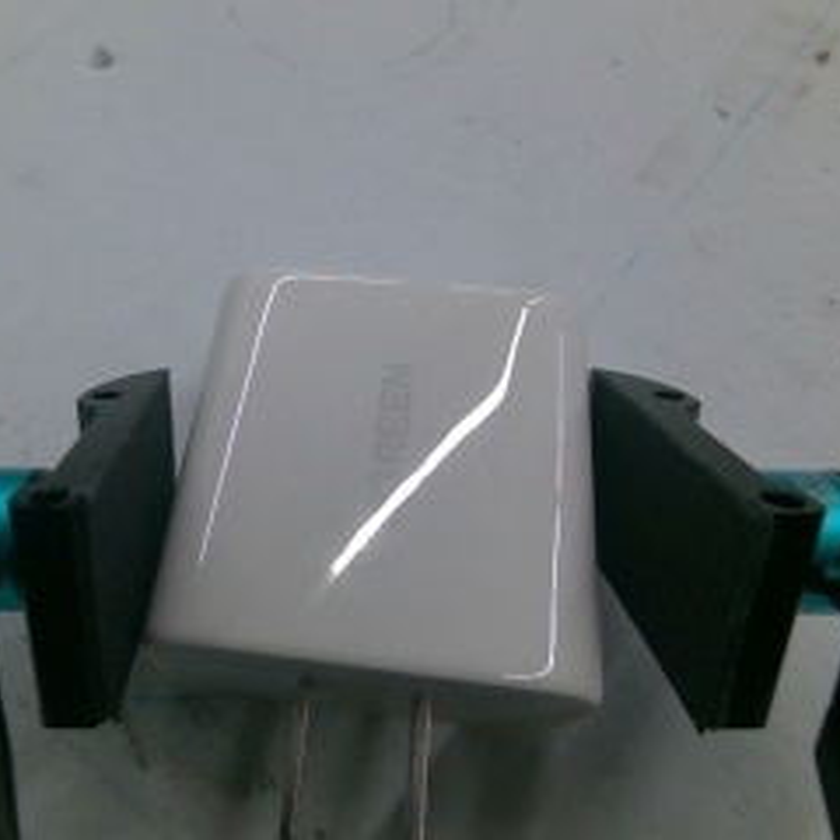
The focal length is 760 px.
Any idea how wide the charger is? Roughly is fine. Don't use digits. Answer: four centimetres
